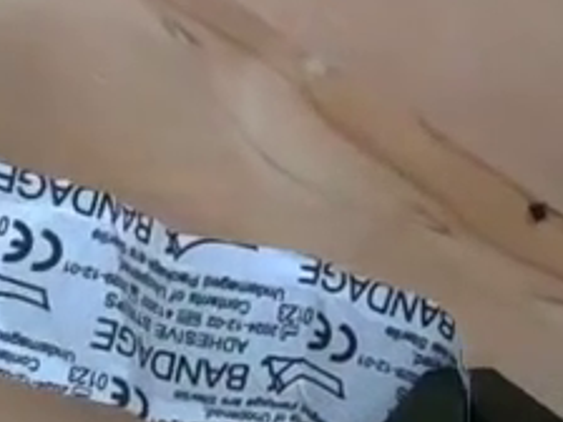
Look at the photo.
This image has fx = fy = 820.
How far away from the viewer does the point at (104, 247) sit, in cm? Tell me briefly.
Looks like 11.2 centimeters.

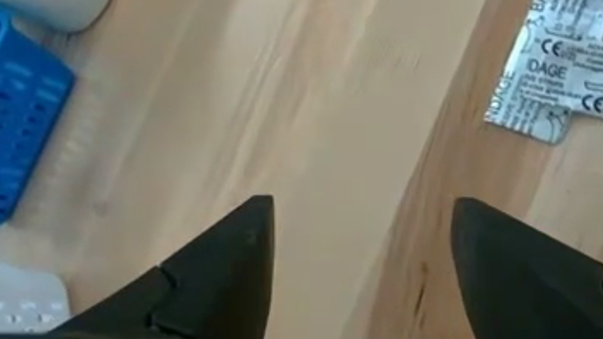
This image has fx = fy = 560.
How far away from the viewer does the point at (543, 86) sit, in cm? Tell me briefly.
Looks like 19.6 centimeters.

